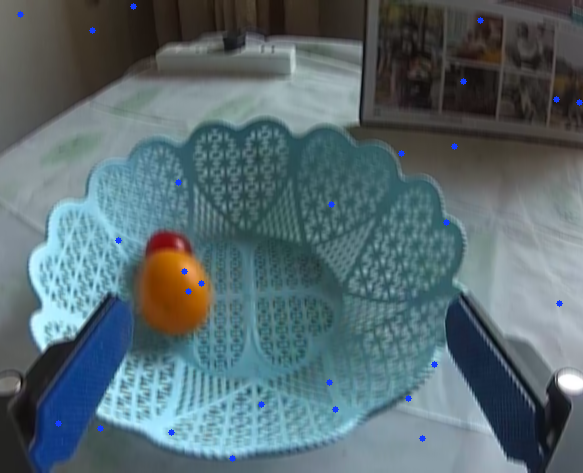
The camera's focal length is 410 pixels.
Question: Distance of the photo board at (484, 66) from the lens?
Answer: The photo board at (484, 66) lies at roughly 345 millimetres from the camera.

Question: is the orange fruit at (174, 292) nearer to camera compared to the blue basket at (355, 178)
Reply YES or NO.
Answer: YES.

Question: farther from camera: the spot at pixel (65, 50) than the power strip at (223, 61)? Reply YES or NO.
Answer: YES.

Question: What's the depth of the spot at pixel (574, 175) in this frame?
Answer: Relative to the camera, the spot at pixel (574, 175) sits at a depth of 324 millimetres.

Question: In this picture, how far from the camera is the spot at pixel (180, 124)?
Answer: In camera coordinates, the spot at pixel (180, 124) has a depth of 379 millimetres.

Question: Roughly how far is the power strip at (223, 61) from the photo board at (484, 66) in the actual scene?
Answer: The distance from the power strip at (223, 61) to the photo board at (484, 66) is 314 millimetres.

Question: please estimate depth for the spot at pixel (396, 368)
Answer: Seen from the camera, the spot at pixel (396, 368) lies at a depth of 157 millimetres.

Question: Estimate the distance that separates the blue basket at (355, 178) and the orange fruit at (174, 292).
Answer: The 3D distance between the blue basket at (355, 178) and the orange fruit at (174, 292) comes to 134 millimetres.

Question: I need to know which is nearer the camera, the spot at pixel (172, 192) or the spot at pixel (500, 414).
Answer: Of the spot at pixel (172, 192) and the spot at pixel (500, 414), nearest the camera position is the spot at pixel (500, 414).

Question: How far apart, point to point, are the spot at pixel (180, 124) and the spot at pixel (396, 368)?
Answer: Going straight from the spot at pixel (180, 124) to the spot at pixel (396, 368) covers 316 millimetres.

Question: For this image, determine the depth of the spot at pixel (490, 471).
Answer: The spot at pixel (490, 471) has a depth from the camera of 150 millimetres.

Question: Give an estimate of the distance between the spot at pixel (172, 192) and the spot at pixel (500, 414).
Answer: The distance separating the spot at pixel (172, 192) and the spot at pixel (500, 414) is roughly 232 millimetres.

